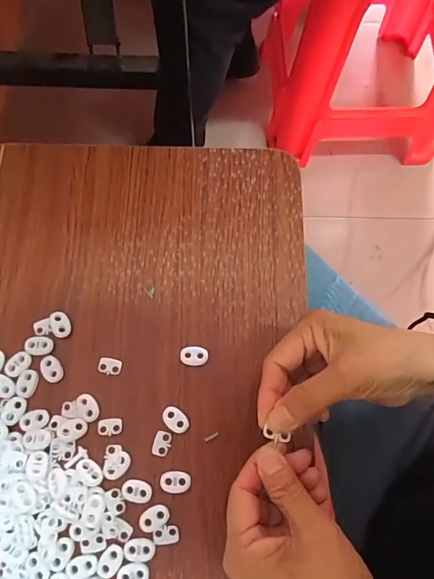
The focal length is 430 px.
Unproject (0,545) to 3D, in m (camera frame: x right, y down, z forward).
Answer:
(-0.155, 0.183, 0.295)

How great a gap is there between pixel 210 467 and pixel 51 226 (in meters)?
0.255

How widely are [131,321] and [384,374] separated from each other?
8.09 inches

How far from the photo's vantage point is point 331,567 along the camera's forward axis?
8.58 inches

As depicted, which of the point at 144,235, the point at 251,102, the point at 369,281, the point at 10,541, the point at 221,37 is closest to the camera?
the point at 10,541

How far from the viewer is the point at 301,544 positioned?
229mm

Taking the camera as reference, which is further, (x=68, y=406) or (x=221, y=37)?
(x=221, y=37)

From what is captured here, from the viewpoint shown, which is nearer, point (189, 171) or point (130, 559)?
point (130, 559)

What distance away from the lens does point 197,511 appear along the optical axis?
0.311m

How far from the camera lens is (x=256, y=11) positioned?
27.37 inches

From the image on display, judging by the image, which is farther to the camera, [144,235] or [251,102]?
[251,102]

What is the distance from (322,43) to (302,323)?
686 millimetres

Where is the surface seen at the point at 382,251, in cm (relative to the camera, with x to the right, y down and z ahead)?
(37.1, -8.4, 96.9)

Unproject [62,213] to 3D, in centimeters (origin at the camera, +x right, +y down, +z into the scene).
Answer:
(-14.3, -7.0, 40.1)

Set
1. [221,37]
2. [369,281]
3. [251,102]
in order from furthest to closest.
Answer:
[251,102]
[369,281]
[221,37]

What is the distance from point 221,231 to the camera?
0.404 metres

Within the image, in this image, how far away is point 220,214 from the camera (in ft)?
1.352

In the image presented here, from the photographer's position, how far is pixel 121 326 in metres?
0.364

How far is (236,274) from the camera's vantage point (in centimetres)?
38.3

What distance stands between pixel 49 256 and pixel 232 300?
170 mm

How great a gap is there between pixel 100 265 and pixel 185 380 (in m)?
0.130

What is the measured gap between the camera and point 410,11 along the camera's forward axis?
1126 millimetres

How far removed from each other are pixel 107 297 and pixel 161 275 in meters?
0.051
